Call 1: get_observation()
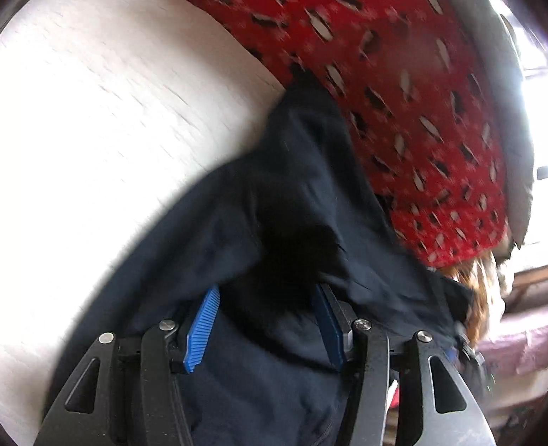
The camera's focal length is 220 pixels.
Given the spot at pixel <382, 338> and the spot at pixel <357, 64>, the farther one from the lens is the spot at pixel <357, 64>.
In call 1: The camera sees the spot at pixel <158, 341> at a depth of 6.4cm.
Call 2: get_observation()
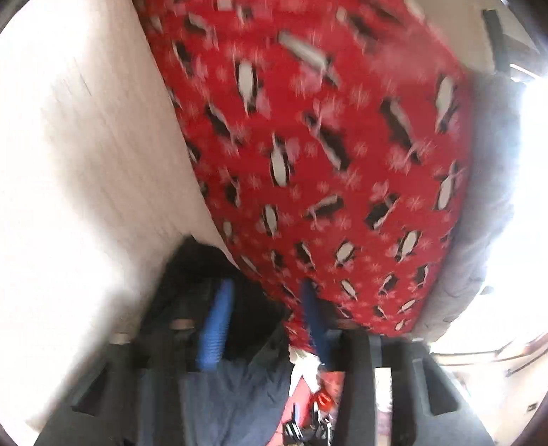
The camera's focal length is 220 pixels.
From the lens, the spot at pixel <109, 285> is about 13.1cm away.
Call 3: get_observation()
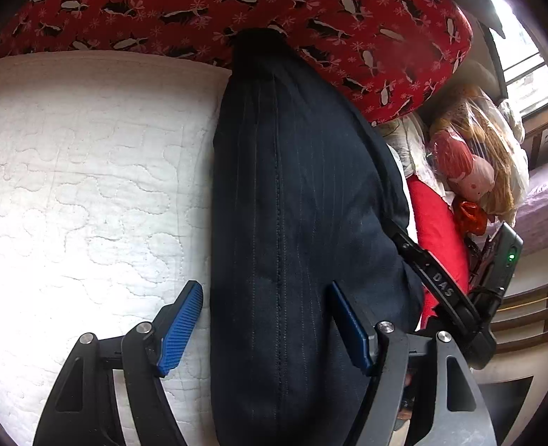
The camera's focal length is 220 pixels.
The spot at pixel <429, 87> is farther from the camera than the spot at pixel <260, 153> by 12.1cm.
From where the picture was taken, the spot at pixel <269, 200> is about 11.7cm away.
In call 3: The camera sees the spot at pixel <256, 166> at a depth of 12.2cm.
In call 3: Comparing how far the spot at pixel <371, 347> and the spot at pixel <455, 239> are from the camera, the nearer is the spot at pixel <371, 347>.
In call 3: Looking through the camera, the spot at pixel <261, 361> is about 9.0cm away.
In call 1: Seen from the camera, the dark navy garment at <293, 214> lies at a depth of 15.3cm.
